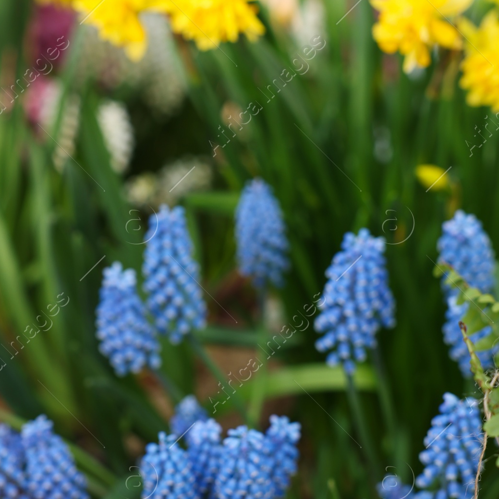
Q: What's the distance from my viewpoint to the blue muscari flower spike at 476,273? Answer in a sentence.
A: From where the picture was taken, the blue muscari flower spike at 476,273 is about 47.0 cm away.
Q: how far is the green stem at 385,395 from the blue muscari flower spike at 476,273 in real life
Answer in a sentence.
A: Measured point to point, the blue muscari flower spike at 476,273 and the green stem at 385,395 are 7.3 cm apart.
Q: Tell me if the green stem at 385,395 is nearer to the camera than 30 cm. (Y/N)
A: N
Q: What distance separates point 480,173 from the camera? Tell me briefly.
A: The camera is separated from point 480,173 by 56.5 cm.
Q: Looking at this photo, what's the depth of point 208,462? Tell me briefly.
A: The camera's distance to point 208,462 comes out to 45.9 cm.
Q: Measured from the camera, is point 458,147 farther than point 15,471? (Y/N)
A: Y
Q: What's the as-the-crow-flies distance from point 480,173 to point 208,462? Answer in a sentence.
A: The direct distance between point 480,173 and point 208,462 works out to 20.2 cm.
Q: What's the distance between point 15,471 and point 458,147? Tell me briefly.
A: The Euclidean distance from point 15,471 to point 458,147 measures 24.9 cm.
